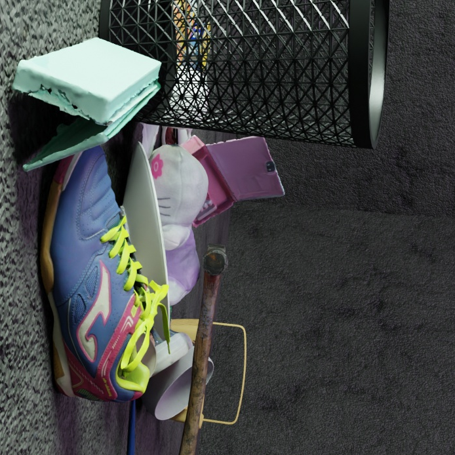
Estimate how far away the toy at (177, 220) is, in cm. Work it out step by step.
Endpoints: (165, 144), (186, 295)
Actual span ≈ 20.0 cm
Span in the image = √((186 − 165)² + (295 − 144)²) = 152 px
Focal length ≈ 600 px
Depth = focal length × actual span / span in the image = 600 × 20.0 / 152 = 78.9 cm
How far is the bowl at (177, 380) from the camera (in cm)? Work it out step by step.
Endpoints: (209, 357), (156, 419)
Actual span ≈ 13.4 cm
Span in the image = √((209 − 156)² + (419 − 357)²) = 82 px
Depth = focal length × actual span / span in the image = 600 × 13.4 / 82 = 98.0 cm
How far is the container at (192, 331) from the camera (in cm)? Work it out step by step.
Endpoints: (214, 321), (214, 423)
Actual span ≈ 18.8 cm
Span in the image = 423 − 321 = 102 px
Depth = focal length × actual span / span in the image = 600 × 18.8 / 102 = 110.6 cm
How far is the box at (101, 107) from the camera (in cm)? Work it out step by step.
Endpoints: (24, 169), (160, 63)
Actual span ≈ 13.5 cm
Span in the image = √((160 − 24)² + (169 − 63)²) = 172 px
Depth = focal length × actual span / span in the image = 600 × 13.5 / 172 = 47.1 cm
